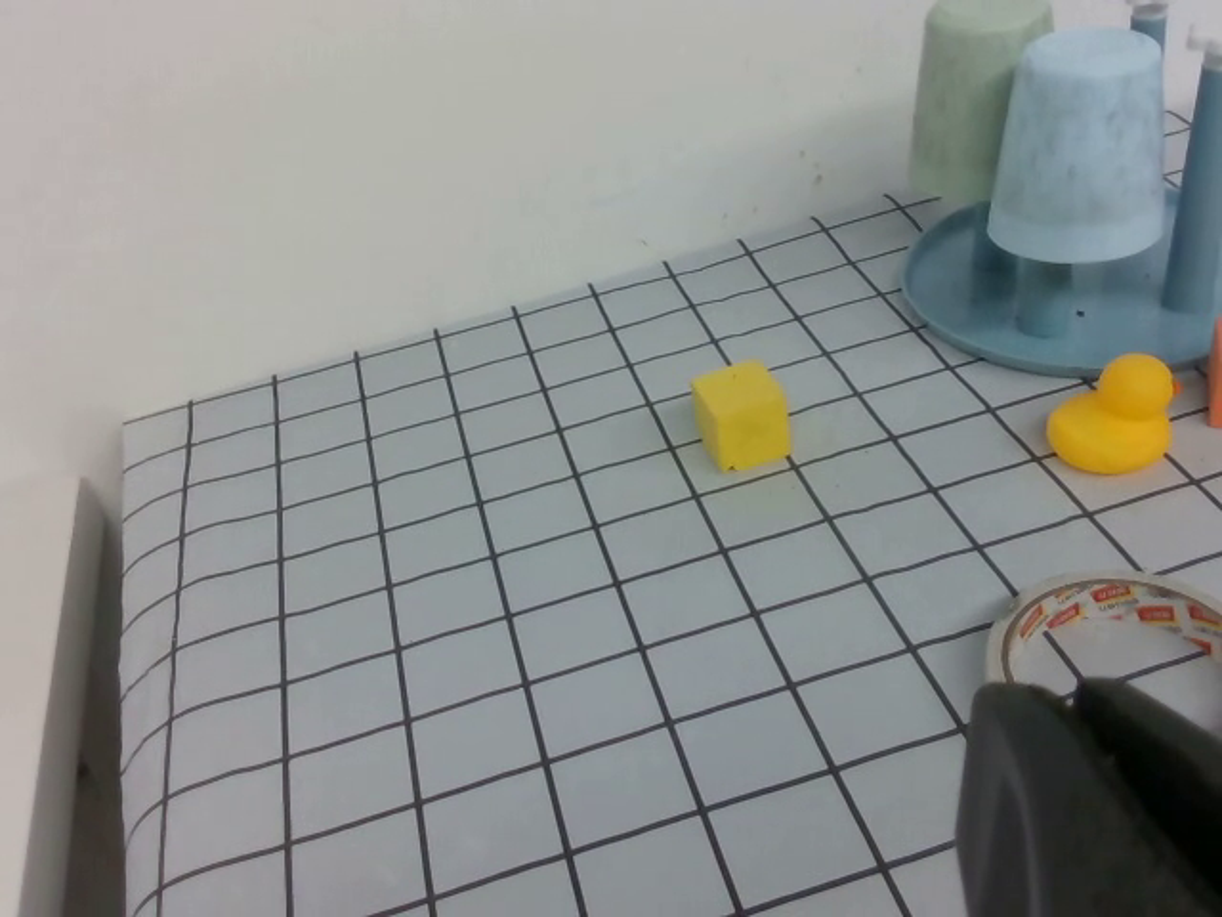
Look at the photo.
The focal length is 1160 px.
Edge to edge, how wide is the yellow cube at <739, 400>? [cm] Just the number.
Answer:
4.4
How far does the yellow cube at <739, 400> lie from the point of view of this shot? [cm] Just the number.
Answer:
53.3
